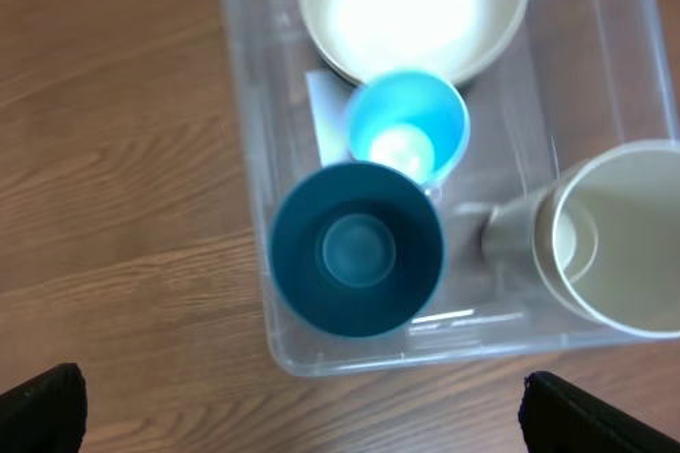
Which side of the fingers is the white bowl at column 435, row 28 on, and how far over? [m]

My estimate is 0.111 m right.

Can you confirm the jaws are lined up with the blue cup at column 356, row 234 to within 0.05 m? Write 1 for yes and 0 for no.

0

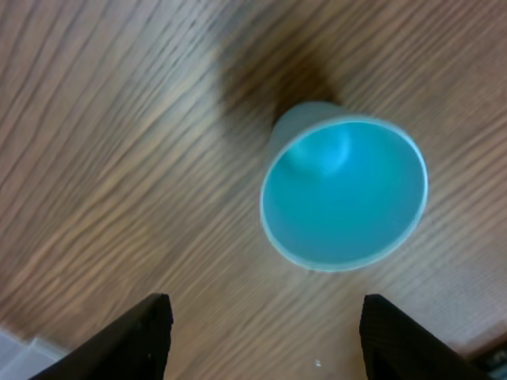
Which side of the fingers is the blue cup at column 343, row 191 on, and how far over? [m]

My estimate is 0.052 m right.

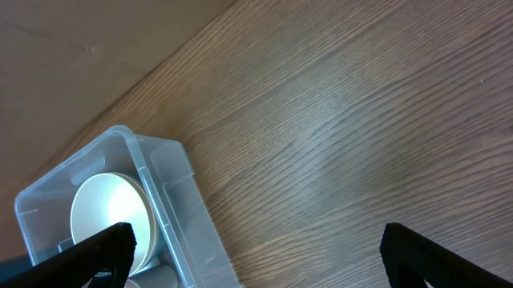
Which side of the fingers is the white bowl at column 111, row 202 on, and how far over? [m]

My estimate is 0.246 m left.

